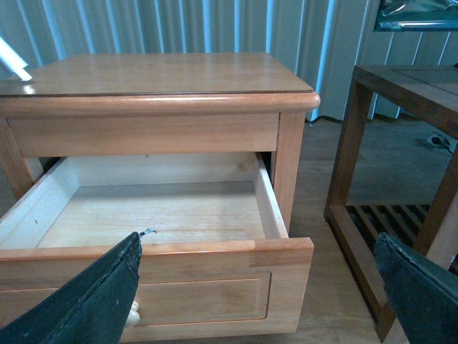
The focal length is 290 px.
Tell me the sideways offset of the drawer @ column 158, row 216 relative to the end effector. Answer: 12.6 cm left.
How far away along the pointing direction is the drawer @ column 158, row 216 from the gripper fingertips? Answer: 29.7 cm.
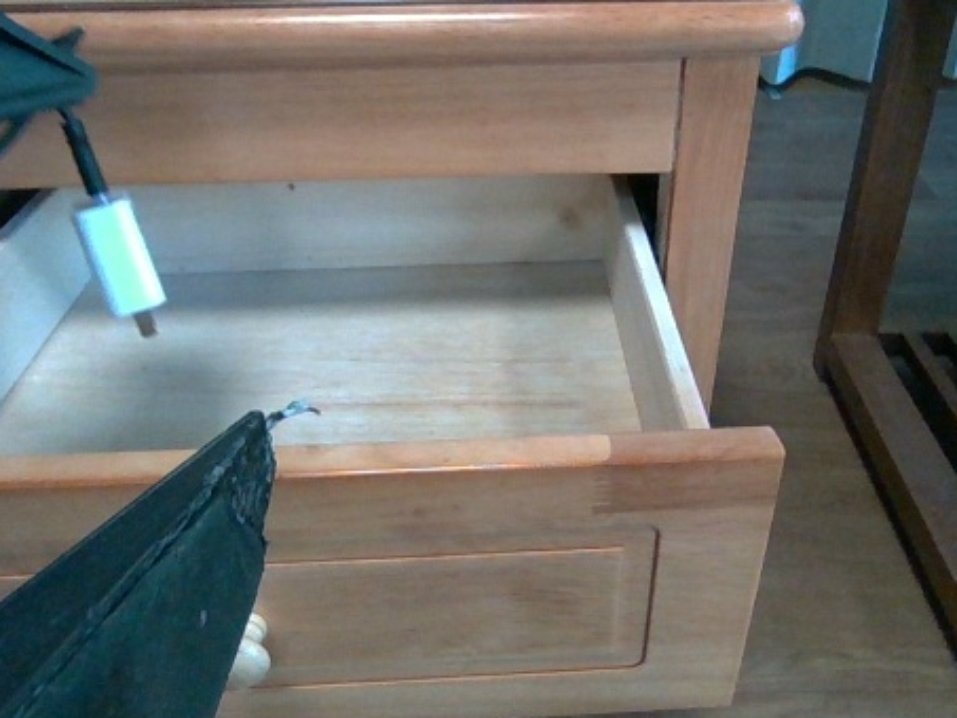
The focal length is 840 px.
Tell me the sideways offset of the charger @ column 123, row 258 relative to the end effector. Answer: 15.5 cm left.
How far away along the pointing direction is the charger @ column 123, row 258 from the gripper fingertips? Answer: 18.0 cm.
